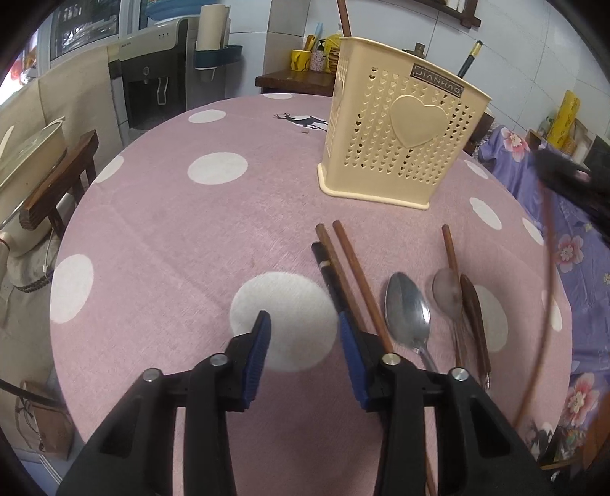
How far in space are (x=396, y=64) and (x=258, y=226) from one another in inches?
6.80

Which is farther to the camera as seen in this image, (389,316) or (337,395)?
(389,316)

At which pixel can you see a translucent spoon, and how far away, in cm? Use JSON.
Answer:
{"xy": [448, 294], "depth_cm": 15.8}

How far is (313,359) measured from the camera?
132 millimetres

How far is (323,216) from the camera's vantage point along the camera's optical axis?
0.684 feet

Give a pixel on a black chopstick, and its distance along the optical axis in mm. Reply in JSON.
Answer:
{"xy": [324, 267], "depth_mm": 170}

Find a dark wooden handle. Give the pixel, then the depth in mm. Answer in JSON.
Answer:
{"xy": [473, 309], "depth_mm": 159}

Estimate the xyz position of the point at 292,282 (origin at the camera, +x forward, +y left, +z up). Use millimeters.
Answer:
(163, 9, -19)

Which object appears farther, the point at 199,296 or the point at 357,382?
the point at 199,296

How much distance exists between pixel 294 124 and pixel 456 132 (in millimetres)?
256

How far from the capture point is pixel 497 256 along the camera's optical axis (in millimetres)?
223

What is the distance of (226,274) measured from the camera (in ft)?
0.521

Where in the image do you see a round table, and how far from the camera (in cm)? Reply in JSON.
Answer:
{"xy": [160, 237], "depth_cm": 16.9}

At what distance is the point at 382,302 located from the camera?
163mm

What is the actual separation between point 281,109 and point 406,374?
0.457m

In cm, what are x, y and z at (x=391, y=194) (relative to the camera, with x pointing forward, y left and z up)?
(23.1, -9.1, 6.5)

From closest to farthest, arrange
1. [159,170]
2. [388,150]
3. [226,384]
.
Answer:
[226,384]
[388,150]
[159,170]

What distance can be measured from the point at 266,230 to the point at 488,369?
0.718ft

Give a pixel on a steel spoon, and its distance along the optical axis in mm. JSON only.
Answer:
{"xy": [406, 311], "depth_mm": 145}

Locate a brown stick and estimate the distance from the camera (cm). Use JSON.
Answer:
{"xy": [450, 248], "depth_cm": 20.6}

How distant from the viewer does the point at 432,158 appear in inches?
7.53

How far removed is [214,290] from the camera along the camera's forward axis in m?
0.150

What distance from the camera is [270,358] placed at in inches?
5.08
